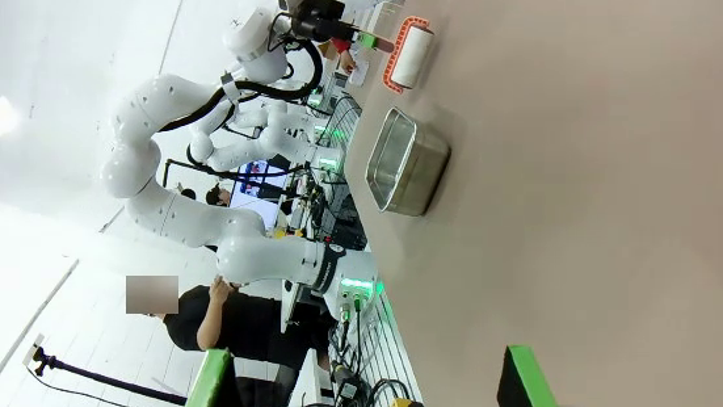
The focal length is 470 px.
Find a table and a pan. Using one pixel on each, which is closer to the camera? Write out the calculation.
Table: at (613, 173), depth: about 31.3 cm
Pan: at (406, 162), depth: about 58.3 cm
Depths: 31.3 < 58.3
Answer: table
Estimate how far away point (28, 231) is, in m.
3.798
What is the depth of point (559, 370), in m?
0.314
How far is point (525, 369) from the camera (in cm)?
12.5
